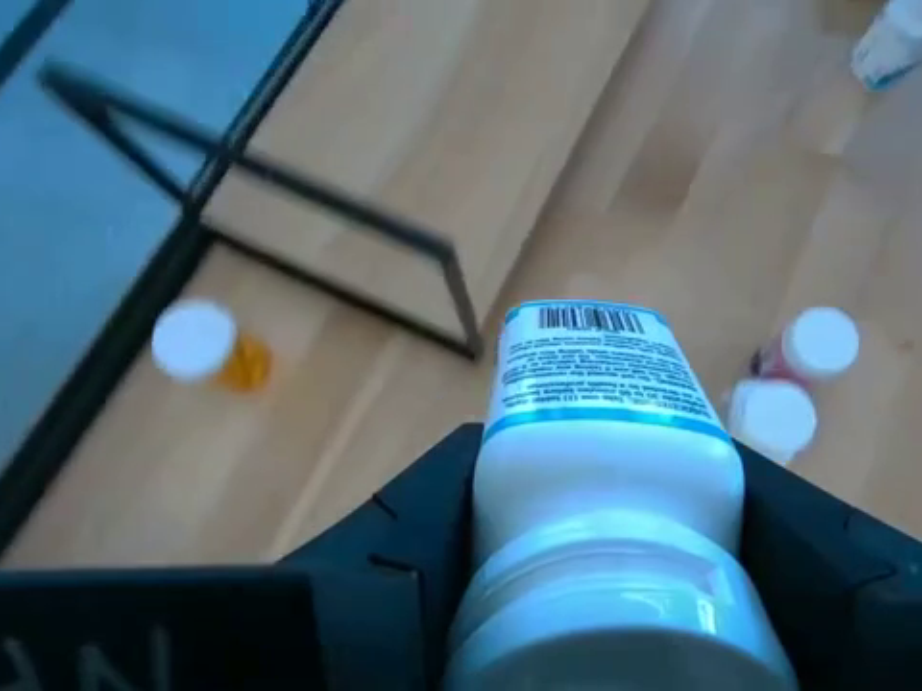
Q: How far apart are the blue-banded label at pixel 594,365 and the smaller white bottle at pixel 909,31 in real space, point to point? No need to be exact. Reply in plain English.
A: 47 centimetres
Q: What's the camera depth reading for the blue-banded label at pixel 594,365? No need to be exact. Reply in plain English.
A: 10 centimetres or so.
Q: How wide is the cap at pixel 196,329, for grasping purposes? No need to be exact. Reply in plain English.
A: Close to 5 centimetres.
